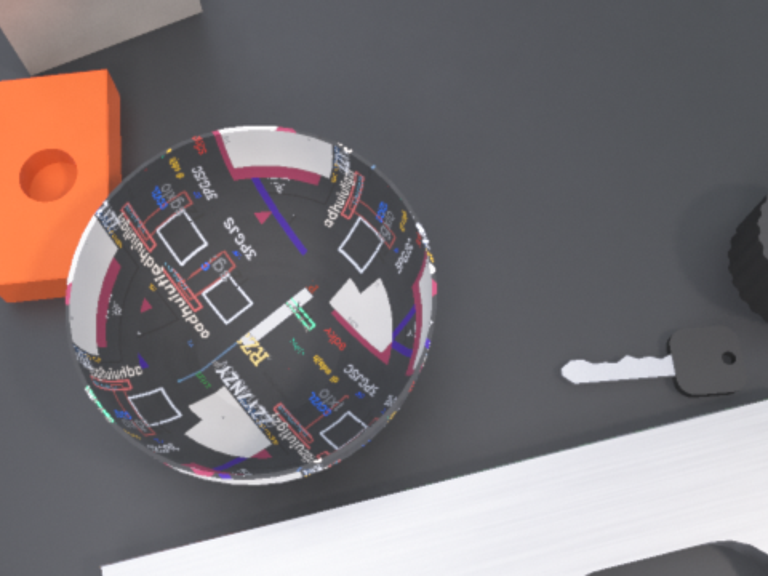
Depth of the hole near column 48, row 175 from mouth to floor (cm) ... 1.0 centimetres
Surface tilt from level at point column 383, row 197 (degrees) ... 85°
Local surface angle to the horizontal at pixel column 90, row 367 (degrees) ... 85°
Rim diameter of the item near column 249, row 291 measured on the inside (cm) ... 9.2 centimetres
